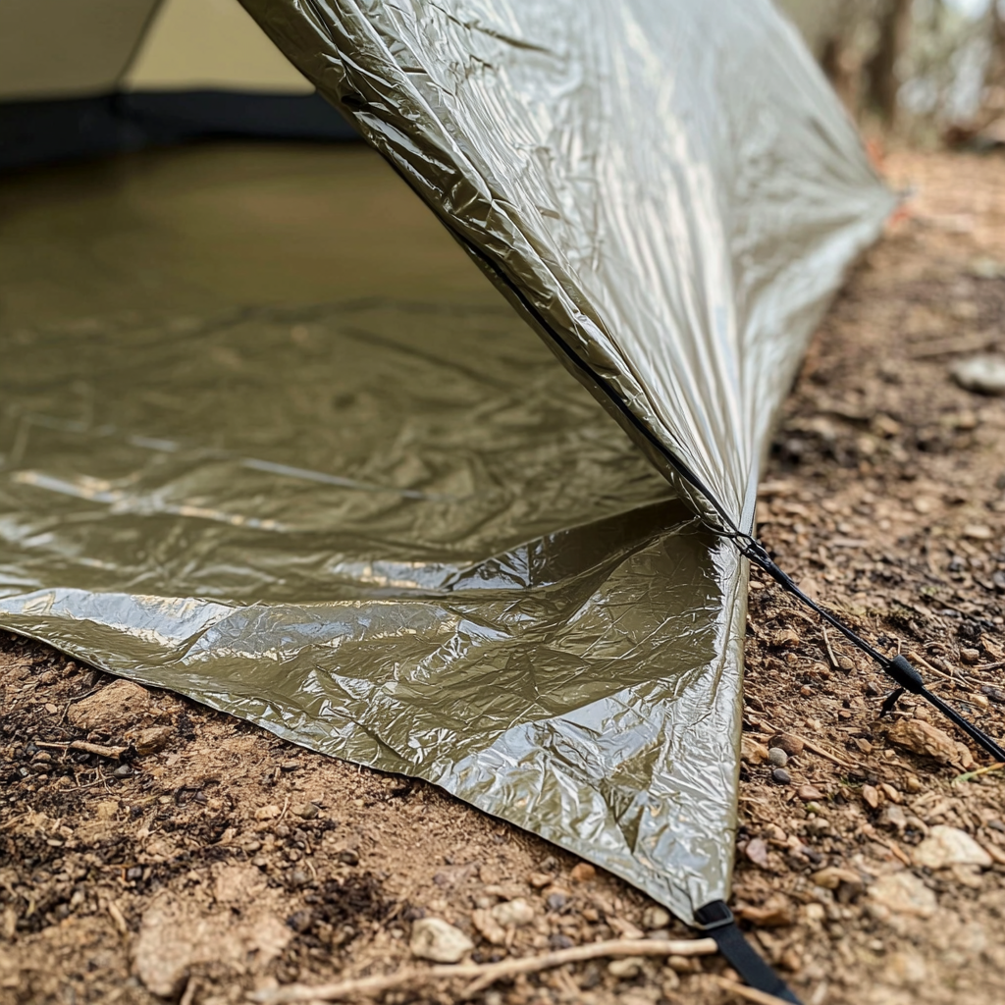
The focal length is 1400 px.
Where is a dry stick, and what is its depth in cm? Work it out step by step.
Position in the image: (86, 748)
Edge pixels: (35, 743), (125, 752)
Size in the image = √((125 − 35)² + (752 − 743)²) = 90 px
True size ≈ 5.3 cm
Depth = focal length × true size ÷ size in the image = 1400 × 5.3 ÷ 90 = 82.4 cm
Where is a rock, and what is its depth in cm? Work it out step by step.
Position in the image: (201, 943)
Edge pixels: (132, 951), (291, 932)
Size in the image = √((291 − 132)² + (951 − 932)²) = 160 px
True size ≈ 8.2 cm
Depth = focal length × true size ÷ size in the image = 1400 × 8.2 ÷ 160 = 71.7 cm
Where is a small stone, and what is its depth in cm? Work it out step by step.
Position in the image: (111, 708)
Edge pixels: (69, 720), (149, 696)
Size in the image = √((149 − 69)² + (720 − 696)²) = 84 px
True size ≈ 5.2 cm
Depth = focal length × true size ÷ size in the image = 1400 × 5.2 ÷ 84 = 86.7 cm
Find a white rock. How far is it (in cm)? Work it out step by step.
Position in the image: (950, 849)
Edge pixels: (915, 848), (990, 856)
Size in the image = √((990 − 915)² + (856 − 848)²) = 75 px
True size ≈ 4.0 cm
Depth = focal length × true size ÷ size in the image = 1400 × 4.0 ÷ 75 = 74.7 cm
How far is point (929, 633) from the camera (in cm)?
90.0
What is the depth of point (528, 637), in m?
0.865
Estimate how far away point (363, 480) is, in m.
1.115
